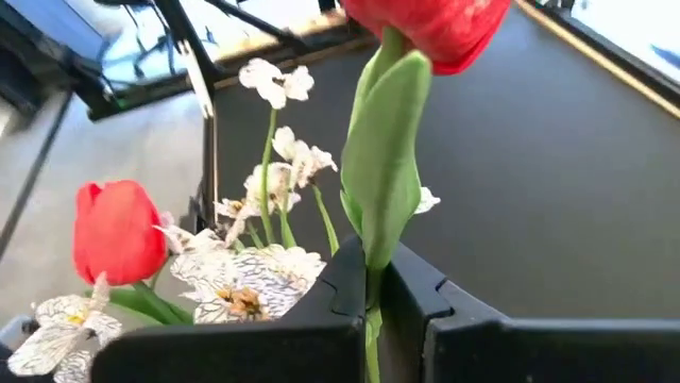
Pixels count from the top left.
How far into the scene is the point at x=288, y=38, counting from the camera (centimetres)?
77.7 cm
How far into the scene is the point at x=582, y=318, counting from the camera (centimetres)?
36.5 cm
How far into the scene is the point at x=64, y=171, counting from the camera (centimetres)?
222.4 cm
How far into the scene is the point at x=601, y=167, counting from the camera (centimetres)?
47.6 cm
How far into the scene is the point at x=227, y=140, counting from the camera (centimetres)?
66.1 cm
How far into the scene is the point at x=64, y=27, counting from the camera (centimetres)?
286.8 cm
